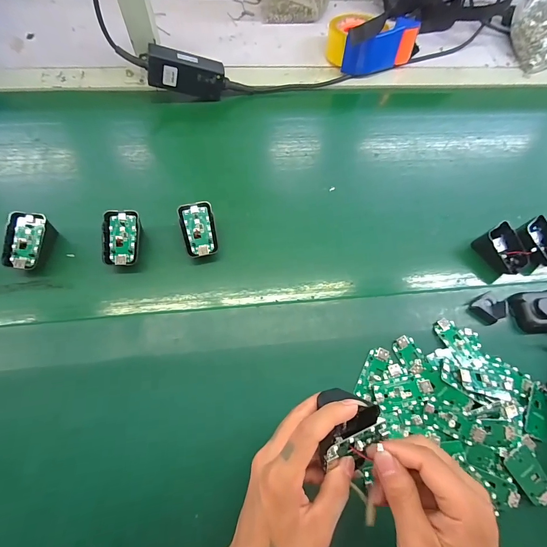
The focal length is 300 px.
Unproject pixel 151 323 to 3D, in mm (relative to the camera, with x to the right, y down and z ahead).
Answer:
(-143, 59, 358)

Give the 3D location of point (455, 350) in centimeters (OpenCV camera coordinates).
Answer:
(22.1, 9.3, 37.0)

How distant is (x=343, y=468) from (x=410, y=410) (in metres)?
0.140

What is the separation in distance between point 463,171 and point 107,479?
64.8 cm

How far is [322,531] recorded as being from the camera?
21.7 cm

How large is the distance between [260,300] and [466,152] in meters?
0.441

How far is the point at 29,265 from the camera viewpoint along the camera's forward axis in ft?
1.220

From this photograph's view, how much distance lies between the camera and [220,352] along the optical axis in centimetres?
35.9

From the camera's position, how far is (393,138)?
52.0cm

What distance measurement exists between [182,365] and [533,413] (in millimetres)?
414

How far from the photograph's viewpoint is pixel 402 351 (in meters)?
0.371

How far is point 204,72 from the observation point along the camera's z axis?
48.3 cm

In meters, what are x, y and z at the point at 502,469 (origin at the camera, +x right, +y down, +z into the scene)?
(0.248, 0.212, 0.329)

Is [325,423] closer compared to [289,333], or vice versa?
[325,423]

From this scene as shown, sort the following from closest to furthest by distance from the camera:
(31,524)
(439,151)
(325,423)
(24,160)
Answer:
(325,423) < (31,524) < (24,160) < (439,151)

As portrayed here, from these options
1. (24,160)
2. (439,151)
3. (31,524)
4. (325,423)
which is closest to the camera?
(325,423)

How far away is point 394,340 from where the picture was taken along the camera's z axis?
1.229 feet

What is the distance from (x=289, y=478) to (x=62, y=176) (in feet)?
1.596

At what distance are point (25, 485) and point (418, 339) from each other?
1.477 ft

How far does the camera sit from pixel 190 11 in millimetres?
623

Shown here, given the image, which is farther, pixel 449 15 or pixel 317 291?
pixel 449 15

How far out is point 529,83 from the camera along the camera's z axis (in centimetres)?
60.6

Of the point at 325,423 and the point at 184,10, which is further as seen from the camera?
the point at 184,10
